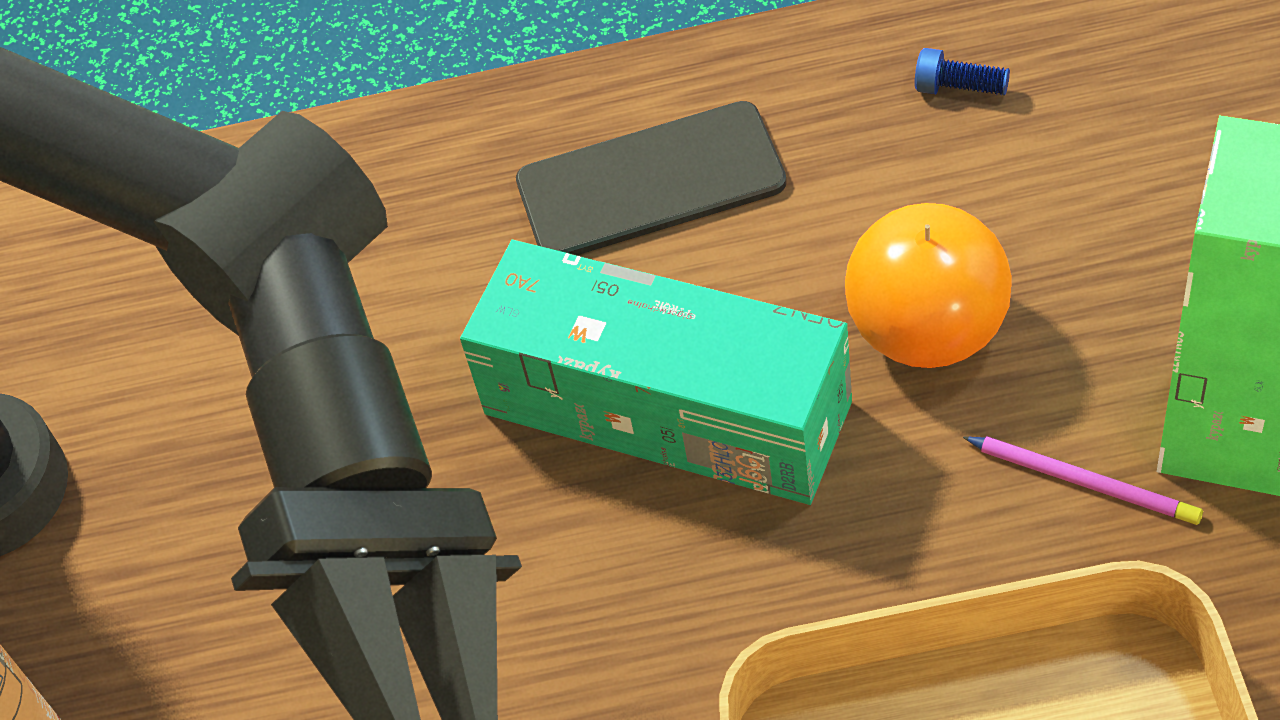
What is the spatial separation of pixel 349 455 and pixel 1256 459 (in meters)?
0.45

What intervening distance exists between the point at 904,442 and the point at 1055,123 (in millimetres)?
224

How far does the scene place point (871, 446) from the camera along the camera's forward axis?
1057 millimetres

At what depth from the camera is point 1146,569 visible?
948 mm

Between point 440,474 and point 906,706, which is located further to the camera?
point 440,474

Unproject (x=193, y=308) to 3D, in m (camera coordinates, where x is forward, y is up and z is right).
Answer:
(1.159, 0.028, -0.246)

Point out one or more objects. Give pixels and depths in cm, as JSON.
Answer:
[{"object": "phone", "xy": [651, 179], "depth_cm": 116.2}, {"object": "box", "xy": [661, 369], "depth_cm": 101.3}]

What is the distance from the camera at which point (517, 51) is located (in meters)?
2.38

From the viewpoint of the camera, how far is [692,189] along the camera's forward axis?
1.15 m

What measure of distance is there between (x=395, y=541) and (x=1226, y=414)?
0.41m

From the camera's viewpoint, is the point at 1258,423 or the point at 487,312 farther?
the point at 487,312

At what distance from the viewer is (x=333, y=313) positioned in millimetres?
827

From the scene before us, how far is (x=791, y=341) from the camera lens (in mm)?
1013

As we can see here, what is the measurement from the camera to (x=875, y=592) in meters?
1.01

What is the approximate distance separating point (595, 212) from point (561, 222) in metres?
0.02

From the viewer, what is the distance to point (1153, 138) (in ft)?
3.76

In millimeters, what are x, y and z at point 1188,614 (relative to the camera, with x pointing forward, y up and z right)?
(956, -116, 250)

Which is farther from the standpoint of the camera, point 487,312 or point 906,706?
point 487,312
